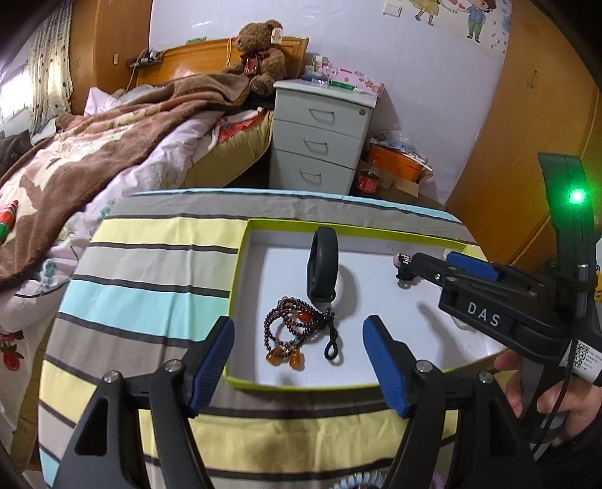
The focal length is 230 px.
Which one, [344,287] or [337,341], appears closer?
[337,341]

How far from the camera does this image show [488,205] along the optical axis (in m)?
0.709

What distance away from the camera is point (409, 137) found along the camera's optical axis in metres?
1.077

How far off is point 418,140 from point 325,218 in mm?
1197

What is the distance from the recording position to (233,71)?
2.644ft

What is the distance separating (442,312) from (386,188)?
1.009 m

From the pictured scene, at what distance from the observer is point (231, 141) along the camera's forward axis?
28.62 inches

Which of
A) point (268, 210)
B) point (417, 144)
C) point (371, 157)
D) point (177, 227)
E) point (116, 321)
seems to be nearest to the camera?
point (116, 321)

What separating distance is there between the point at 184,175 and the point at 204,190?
0.329 metres

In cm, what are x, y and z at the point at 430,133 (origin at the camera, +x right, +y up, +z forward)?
(75.4, 70.8, 100.9)

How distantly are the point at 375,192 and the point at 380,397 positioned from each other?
1126 mm

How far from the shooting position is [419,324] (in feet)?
0.657

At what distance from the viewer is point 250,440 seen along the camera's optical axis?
12.3 cm

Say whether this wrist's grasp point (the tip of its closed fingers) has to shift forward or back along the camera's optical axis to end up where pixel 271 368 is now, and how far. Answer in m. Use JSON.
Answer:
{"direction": "forward", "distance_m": 0.029}

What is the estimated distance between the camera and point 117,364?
13.4 cm

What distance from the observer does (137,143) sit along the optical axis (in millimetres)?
524

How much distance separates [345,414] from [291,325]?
84 millimetres

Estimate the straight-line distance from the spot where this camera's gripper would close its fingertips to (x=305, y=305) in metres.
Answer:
0.065

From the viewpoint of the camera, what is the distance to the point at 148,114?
26.17 inches

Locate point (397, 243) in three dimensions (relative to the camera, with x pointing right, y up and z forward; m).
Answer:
(0.113, 0.018, 0.246)

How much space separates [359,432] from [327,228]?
0.168m

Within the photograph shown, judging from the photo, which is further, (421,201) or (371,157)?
(421,201)

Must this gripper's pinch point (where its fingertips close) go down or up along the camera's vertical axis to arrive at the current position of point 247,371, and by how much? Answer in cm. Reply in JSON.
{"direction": "down", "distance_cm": 4.9}

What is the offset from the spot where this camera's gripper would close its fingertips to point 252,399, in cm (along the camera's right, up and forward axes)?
(-3.3, -6.7, 1.3)

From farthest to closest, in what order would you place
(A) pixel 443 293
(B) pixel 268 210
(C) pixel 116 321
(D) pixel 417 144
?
1. (D) pixel 417 144
2. (B) pixel 268 210
3. (C) pixel 116 321
4. (A) pixel 443 293

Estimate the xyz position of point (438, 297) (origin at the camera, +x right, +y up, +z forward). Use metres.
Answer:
(0.160, -0.044, 0.226)

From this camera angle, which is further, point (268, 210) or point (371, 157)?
point (371, 157)
